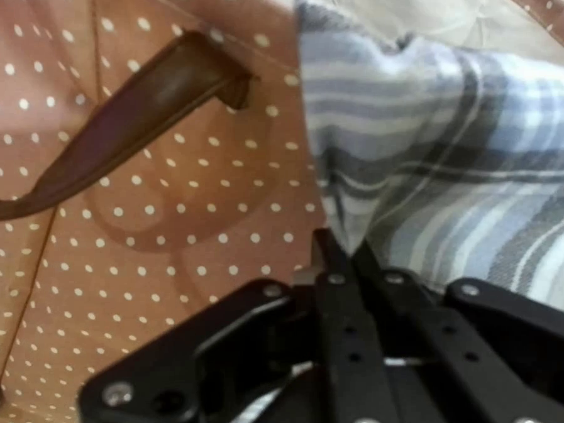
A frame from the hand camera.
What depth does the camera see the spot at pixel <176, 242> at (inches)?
8.9 inches.
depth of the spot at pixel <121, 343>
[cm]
26.8 centimetres.
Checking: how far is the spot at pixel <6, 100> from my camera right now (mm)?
208 millimetres.
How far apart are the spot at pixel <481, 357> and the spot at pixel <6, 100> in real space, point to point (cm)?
21.8 centimetres.
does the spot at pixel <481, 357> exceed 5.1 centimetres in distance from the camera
Yep.
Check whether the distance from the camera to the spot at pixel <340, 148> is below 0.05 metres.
Nope.
